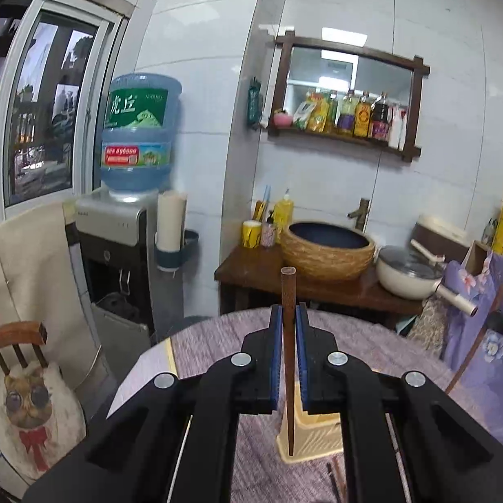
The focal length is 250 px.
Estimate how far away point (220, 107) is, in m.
0.735
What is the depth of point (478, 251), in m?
1.113
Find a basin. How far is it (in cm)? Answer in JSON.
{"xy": [324, 251], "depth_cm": 83.0}
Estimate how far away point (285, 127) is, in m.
1.025
